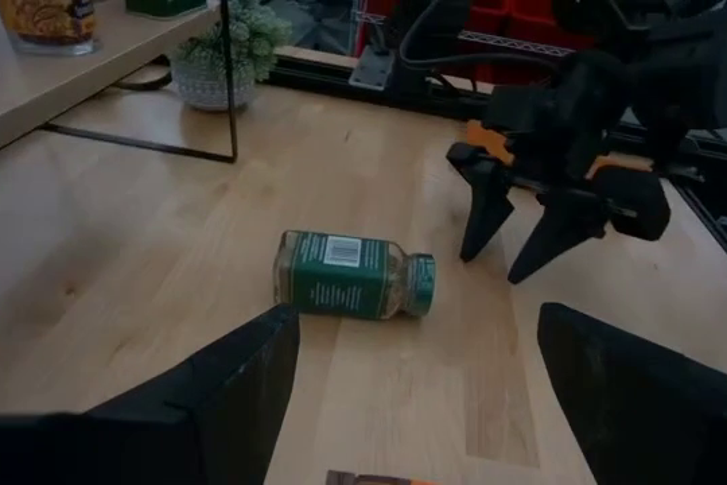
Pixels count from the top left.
State whether the green-lidded jar @ (343, 275) appears left or right of the gripper.
Left.
Given the gripper's current pointing direction, how far ahead of the fingertips is the green-lidded jar @ (343, 275)? Measure in centimeters. No need to be exact.
16cm.
